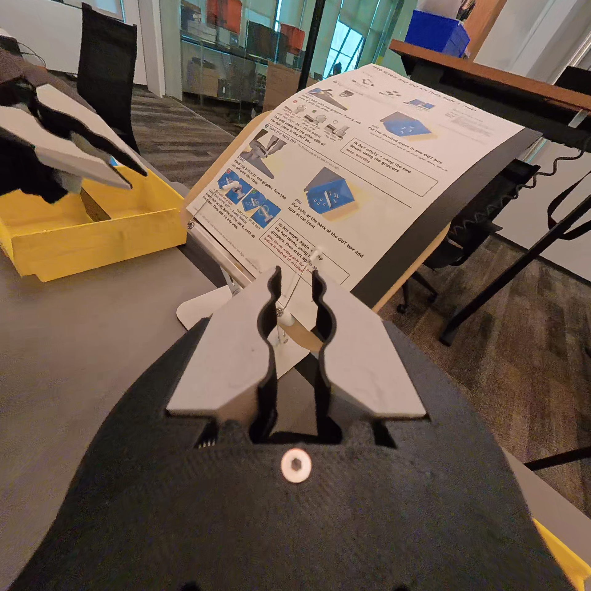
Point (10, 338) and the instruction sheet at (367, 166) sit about 54.7 centimeters from each other.
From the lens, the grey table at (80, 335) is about 38.1 centimeters away.
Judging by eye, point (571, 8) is 214.5 centimeters from the camera.
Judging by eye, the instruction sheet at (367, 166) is 31.2 centimeters from the camera.
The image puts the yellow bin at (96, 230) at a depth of 42.9 centimeters.
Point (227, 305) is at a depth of 10.2 centimeters.
